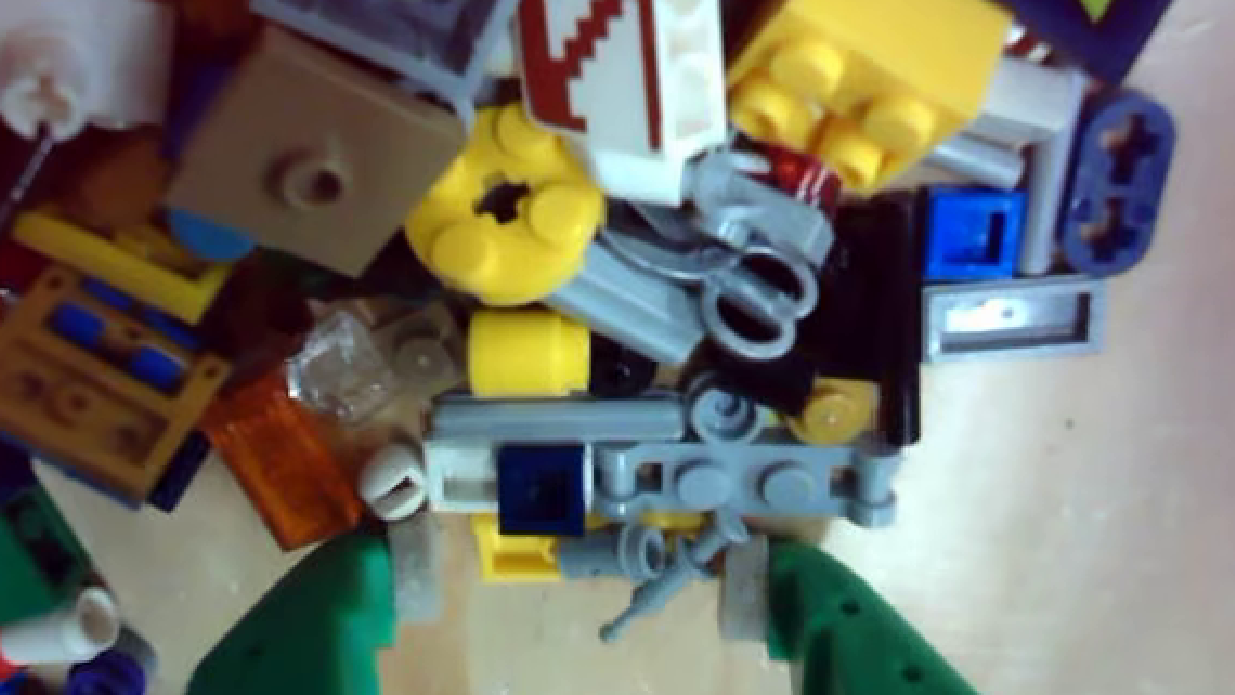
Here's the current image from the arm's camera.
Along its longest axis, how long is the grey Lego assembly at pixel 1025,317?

Best guess, 21 mm.

